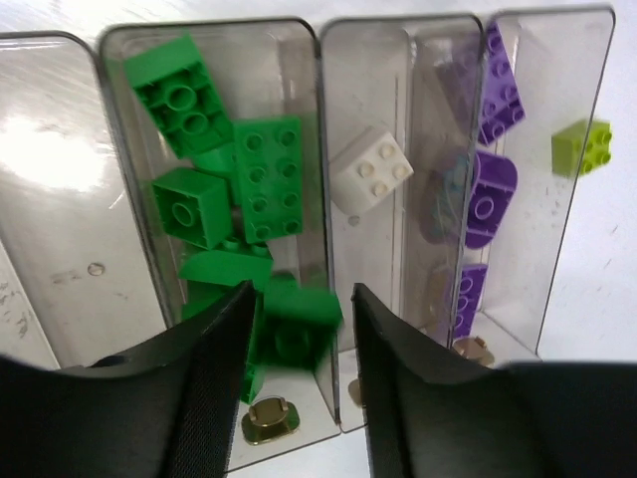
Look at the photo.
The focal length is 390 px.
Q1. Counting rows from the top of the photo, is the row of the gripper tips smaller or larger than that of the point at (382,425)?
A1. The row number is smaller for the gripper tips.

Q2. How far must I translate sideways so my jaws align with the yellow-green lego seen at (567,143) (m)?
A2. Estimate: 0.181 m to the right.

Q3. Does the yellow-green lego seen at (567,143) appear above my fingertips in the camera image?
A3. Yes.

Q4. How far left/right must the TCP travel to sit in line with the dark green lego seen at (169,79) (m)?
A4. Something like 0.058 m to the left.

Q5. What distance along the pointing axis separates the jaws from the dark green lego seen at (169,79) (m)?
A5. It's 0.076 m.

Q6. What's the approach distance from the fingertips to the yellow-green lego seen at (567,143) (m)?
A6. 0.147 m from the fingertips.

